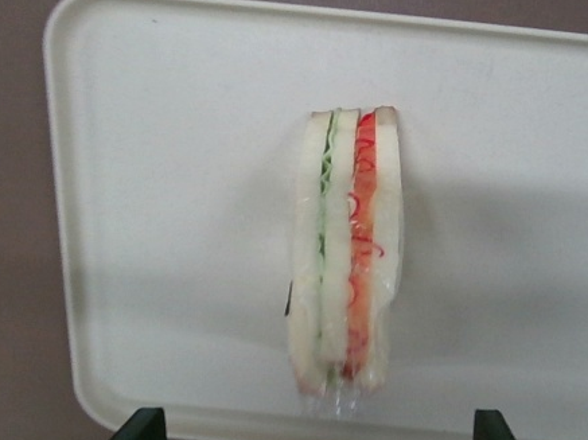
[request] Which of the tray at (576,189) or the sandwich could be photographed in full against the smaller backdrop?
[reply] the sandwich
[request] If claim one is that the sandwich is narrower than the tray at (576,189) and claim two is that the sandwich is wider than the tray at (576,189), which is mistaken, claim two or claim one?
[reply] claim two
[request] Suppose you stand behind the camera facing the same way. Which shoulder, right or left, is the tray at (576,189) closer to?
[reply] right
